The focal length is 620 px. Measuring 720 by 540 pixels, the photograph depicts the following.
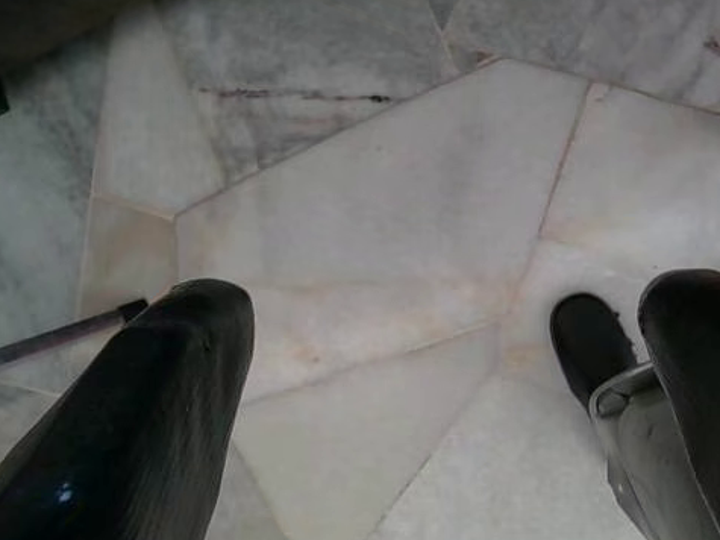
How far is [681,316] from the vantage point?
0.09 meters

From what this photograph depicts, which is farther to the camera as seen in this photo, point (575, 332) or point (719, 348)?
point (575, 332)

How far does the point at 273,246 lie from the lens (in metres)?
0.70

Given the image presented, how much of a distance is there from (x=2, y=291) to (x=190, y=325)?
841 mm

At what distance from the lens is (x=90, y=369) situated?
0.07 metres

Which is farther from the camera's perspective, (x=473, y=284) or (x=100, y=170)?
(x=100, y=170)

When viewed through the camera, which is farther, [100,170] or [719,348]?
[100,170]

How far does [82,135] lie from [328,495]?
0.51 metres

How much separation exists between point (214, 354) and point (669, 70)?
0.64m

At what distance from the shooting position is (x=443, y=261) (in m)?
0.65

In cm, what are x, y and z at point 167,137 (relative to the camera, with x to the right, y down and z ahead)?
(-22.2, -15.4, 73.1)

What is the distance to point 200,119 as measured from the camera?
71.8 cm

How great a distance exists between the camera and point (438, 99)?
25.39 inches

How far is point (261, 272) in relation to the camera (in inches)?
27.83

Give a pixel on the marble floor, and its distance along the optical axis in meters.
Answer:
(373, 190), 0.668 meters

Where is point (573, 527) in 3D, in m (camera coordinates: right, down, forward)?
(0.221, 0.266, 0.623)

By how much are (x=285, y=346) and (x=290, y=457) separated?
0.12m

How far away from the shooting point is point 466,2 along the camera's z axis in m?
0.63
